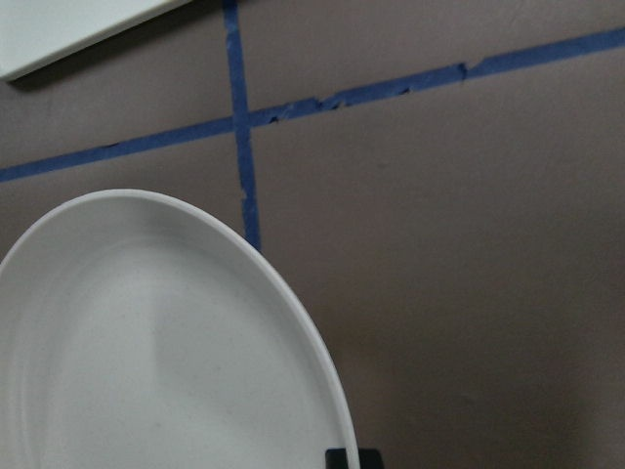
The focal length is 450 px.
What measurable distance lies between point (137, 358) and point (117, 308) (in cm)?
2.5

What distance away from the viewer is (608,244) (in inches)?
8.29

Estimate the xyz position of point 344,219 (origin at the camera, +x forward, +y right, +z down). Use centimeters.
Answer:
(25.0, 1.7, -0.8)

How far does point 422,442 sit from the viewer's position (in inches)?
8.96

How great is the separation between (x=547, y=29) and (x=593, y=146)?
6.4 cm

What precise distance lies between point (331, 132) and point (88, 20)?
19.5 cm

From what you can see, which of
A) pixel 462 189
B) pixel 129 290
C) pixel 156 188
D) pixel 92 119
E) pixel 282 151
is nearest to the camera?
pixel 129 290

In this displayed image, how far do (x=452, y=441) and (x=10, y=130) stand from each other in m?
0.358

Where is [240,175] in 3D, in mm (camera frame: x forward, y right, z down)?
(271, -44, -35)

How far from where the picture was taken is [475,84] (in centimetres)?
23.4

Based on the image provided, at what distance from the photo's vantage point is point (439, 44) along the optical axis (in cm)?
24.2

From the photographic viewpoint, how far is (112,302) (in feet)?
0.696

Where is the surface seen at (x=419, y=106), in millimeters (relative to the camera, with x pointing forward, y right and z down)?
(242, 57, -68)

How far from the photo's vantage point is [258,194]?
10.47 inches

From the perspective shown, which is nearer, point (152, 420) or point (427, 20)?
point (152, 420)

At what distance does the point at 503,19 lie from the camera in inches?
9.17

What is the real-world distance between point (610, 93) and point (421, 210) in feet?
0.341

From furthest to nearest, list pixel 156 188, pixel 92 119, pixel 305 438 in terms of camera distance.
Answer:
pixel 92 119, pixel 156 188, pixel 305 438

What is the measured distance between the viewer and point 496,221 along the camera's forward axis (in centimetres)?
22.6

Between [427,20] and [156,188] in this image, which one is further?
[156,188]

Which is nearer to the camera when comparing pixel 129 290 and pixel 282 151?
pixel 129 290

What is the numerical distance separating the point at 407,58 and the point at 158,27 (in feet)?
0.546

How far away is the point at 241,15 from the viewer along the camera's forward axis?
27.9 centimetres
